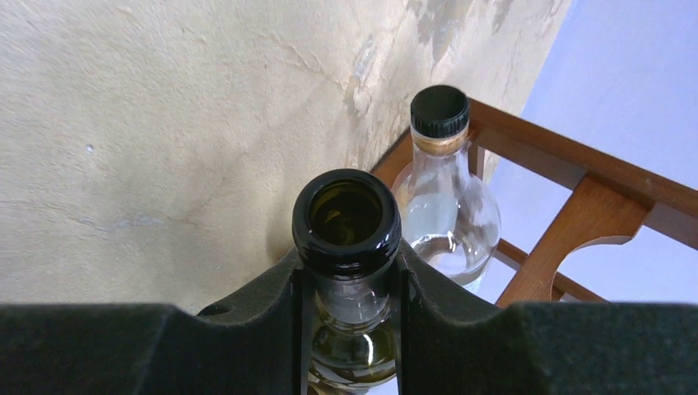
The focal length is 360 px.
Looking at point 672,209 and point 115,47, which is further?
point 672,209

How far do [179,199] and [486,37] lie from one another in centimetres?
25.7

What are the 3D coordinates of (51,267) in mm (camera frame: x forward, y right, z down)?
(125, -108, 23)

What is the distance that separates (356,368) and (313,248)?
77mm

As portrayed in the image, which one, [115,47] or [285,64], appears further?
[285,64]

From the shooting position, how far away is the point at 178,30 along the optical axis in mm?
117

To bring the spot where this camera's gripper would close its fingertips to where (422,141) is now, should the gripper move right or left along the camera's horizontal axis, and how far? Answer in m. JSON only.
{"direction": "right", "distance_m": 0.036}

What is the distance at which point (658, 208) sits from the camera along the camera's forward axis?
19.0 cm

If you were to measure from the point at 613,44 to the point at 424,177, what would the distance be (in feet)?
1.091

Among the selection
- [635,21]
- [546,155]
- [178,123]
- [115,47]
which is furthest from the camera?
[635,21]

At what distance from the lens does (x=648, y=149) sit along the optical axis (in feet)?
1.284

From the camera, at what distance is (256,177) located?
176 mm

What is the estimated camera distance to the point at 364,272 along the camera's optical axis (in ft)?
0.353

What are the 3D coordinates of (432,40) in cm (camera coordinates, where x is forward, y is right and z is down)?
(22.9, 4.9, -10.5)

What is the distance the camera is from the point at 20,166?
10.4 centimetres

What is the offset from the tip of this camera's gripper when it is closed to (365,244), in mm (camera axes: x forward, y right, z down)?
(-48, 5, -3)

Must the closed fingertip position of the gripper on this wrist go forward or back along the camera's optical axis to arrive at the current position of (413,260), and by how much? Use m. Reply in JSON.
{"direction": "back", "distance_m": 0.039}

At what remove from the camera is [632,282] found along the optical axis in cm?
44.4

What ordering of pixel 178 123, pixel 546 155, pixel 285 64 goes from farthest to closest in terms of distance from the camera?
pixel 546 155
pixel 285 64
pixel 178 123

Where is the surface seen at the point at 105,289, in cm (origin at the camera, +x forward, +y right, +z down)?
(14.5, -10.3, 3.5)

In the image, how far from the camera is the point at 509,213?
0.528m

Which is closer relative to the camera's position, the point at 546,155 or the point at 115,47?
the point at 115,47

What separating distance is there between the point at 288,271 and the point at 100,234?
8.3 cm

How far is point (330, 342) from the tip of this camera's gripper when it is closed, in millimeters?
45

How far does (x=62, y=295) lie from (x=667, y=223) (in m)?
0.289

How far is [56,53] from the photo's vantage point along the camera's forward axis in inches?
3.83

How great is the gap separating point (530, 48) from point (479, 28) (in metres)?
0.140
